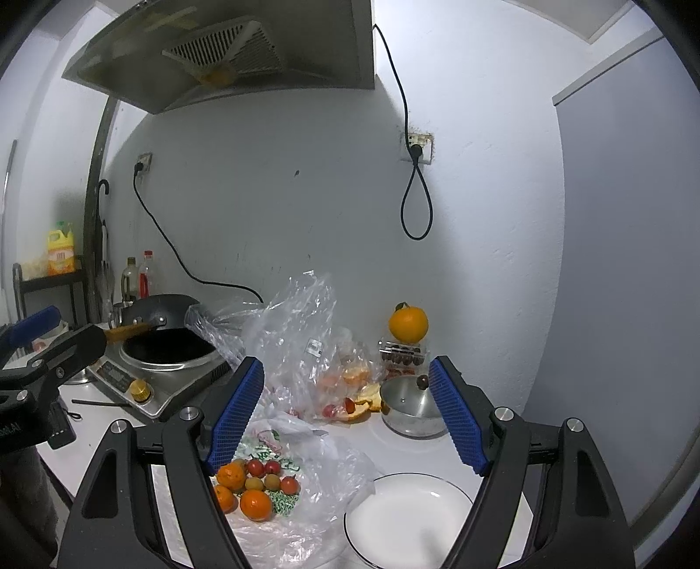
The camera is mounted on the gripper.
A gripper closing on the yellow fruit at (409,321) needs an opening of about 0.09 metres.
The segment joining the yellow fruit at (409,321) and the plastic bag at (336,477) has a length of 0.40 metres.
